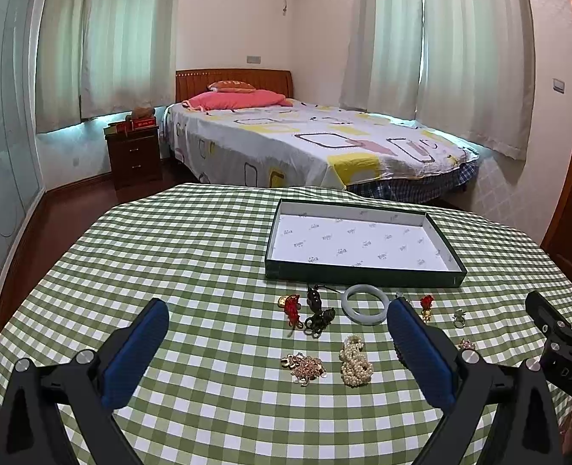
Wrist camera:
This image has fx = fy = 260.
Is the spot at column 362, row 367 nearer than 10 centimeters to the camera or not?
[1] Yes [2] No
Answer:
[2]
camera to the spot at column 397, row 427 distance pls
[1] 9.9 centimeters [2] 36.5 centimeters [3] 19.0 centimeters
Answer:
[3]
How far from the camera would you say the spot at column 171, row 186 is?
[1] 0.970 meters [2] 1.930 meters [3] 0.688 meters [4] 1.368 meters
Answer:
[2]
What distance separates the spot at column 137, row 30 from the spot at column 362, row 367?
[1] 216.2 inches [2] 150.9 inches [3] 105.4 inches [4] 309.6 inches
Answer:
[3]
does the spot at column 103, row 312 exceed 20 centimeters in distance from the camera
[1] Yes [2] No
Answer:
[1]
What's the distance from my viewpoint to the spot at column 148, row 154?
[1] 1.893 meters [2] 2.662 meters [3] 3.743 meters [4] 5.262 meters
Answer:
[1]
